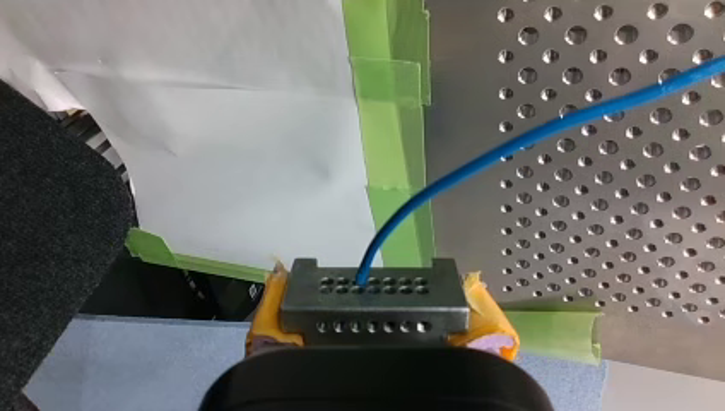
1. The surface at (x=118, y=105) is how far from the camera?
Around 0.409 m.
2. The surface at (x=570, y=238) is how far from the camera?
Around 0.317 m.
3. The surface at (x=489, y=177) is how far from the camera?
Around 0.304 m.
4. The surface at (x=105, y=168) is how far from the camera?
Around 0.475 m.
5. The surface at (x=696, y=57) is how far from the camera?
Around 0.218 m.
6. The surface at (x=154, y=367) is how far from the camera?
Around 0.524 m.
